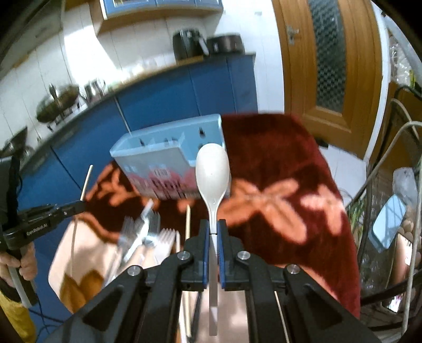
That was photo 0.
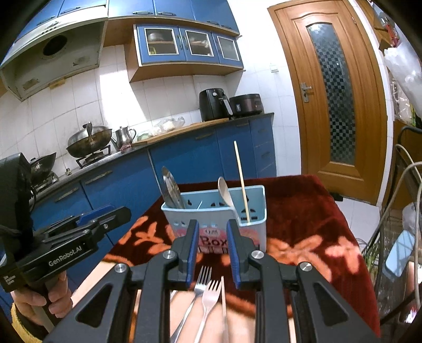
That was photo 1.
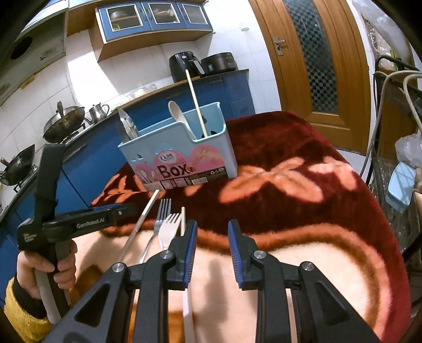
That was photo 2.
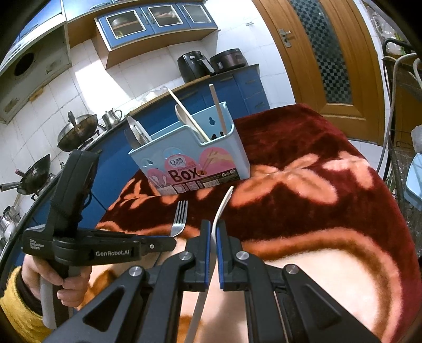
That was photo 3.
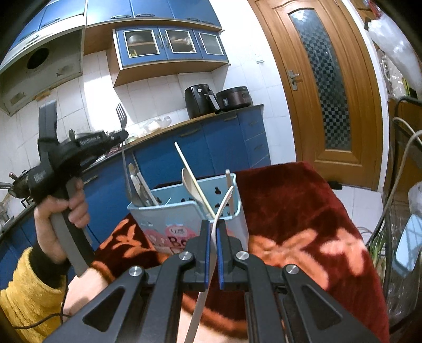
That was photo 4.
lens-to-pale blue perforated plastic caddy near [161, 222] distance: 24 cm
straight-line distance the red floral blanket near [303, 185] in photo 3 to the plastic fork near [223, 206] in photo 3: 11 cm
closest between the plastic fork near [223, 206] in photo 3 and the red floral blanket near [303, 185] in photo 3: The plastic fork
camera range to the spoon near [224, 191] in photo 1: 29 cm
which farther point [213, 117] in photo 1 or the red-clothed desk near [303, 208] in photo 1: Point [213, 117] in photo 1
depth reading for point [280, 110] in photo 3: 41 cm
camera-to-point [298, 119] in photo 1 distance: 125 cm
